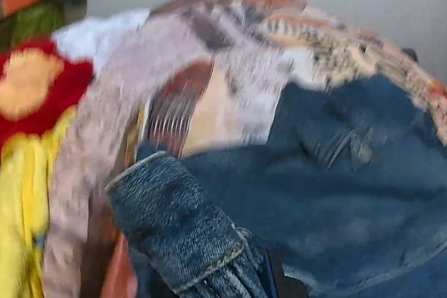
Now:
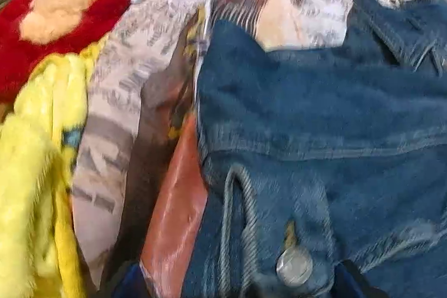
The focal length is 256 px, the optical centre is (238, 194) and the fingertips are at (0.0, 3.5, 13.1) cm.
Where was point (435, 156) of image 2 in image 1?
[326, 256]
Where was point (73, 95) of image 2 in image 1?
[38, 199]
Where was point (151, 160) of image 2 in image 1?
[99, 254]
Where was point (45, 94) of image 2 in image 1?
[16, 192]
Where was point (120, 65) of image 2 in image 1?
[73, 170]
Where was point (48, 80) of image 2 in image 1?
[18, 174]
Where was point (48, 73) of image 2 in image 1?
[17, 163]
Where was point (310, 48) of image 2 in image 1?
[236, 146]
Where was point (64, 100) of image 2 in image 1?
[31, 203]
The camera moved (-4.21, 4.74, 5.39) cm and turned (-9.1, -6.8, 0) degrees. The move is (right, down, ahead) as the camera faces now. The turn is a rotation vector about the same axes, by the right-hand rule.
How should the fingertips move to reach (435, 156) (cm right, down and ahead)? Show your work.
Same point in image 1: (326, 256)
Lens distortion: too large to triangulate
Depth ≈ 13.6 cm
Right of the camera ≈ 13.5 cm
Down from the camera ≈ -2.6 cm
From the fingertips = (right, down, depth) - fingertips = (13.5, -2.6, 13.6) - (0.0, 3.5, 13.1) = (13.5, -6.1, 0.5) cm
Would the fingertips close on that exact spot? no
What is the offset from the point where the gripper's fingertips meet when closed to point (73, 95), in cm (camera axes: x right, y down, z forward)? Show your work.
Same point in image 1: (38, 199)
Lens distortion: too large to triangulate
Depth ≈ 14.6 cm
Right of the camera ≈ -11.9 cm
Down from the camera ≈ -7.1 cm
From the fingertips = (right, down, depth) - fingertips = (-11.9, -7.1, 14.6) - (0.0, 3.5, 13.1) = (-11.9, -10.6, 1.5) cm
Would the fingertips close on that exact spot? no
